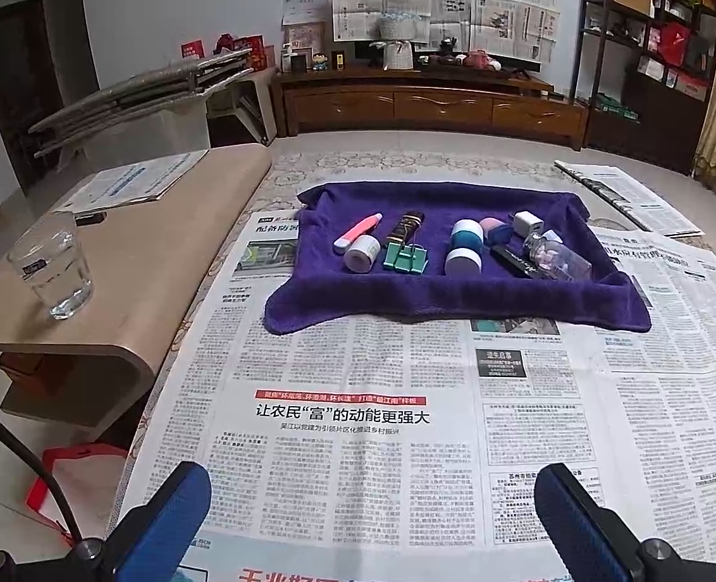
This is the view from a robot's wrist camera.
depth excess of the dark tube at [405, 225] over the purple towel at [379, 302]: 106 mm
depth excess of the point at [579, 97] over the white charger at [529, 225]: 1663 mm
depth excess of the black tube at [513, 259] over the point at [355, 493]: 167 mm
the low beige side table at [157, 245] depth (from camera): 412 mm
the white jar at [361, 252] depth estimate: 388 mm
the point at [315, 412] camera distance: 282 mm
range to the point at [646, 130]: 1922 mm
